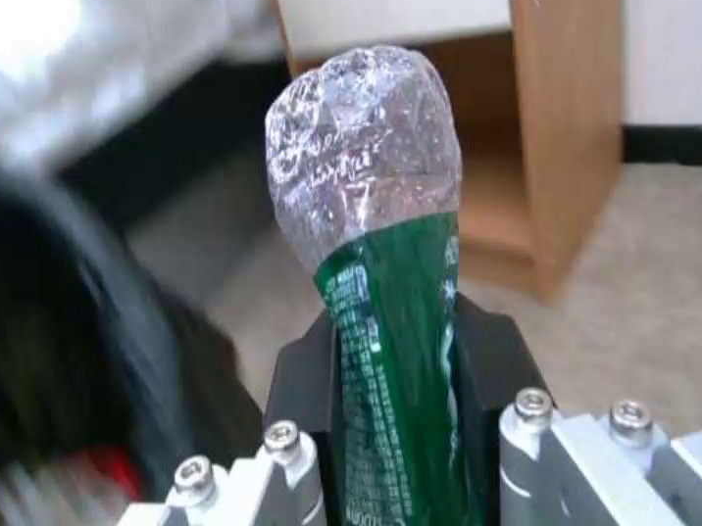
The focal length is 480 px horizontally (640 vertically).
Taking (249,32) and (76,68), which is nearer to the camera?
(76,68)

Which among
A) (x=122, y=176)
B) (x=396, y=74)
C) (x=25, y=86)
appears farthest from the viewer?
(x=122, y=176)

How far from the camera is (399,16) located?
0.580 m

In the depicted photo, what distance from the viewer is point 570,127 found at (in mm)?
612

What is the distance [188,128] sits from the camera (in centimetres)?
74.3

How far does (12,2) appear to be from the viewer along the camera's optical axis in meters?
0.517

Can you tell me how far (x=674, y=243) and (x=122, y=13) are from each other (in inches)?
29.04

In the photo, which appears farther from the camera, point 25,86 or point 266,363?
point 266,363

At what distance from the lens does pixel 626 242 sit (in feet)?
2.140

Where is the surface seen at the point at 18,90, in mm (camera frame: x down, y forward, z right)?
(-143, 531, -366)

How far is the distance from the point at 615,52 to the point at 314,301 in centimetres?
54.1

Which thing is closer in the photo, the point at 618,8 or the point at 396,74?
the point at 396,74

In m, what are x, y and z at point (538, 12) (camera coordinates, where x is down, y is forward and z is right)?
(-0.209, 0.519, 0.208)

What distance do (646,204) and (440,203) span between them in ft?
2.370

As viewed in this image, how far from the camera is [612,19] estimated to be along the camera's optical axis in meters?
0.667

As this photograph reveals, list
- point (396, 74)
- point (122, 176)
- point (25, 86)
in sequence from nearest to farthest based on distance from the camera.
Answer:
point (396, 74) < point (25, 86) < point (122, 176)

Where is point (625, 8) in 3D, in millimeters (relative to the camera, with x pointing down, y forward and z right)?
(-288, 699, 413)

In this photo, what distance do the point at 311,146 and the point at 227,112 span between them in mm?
729

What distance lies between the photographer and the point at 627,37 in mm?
715

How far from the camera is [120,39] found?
594 millimetres

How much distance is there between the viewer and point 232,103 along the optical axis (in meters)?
0.795

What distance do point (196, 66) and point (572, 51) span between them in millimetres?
526

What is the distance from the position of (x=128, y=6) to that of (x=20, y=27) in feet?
0.385
